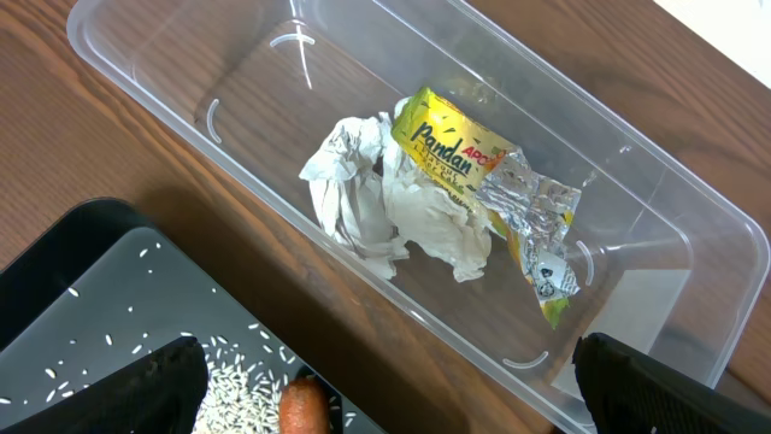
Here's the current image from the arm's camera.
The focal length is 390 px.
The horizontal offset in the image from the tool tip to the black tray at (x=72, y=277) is 19.0 cm left.
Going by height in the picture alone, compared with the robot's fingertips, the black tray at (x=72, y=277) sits higher.
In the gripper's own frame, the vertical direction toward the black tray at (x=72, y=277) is down.
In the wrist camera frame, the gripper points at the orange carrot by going down.
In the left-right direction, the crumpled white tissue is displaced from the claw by 0.8 cm left.
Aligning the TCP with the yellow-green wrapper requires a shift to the right.
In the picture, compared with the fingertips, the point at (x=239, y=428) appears lower.
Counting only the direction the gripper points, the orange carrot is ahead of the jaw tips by 7.2 cm.
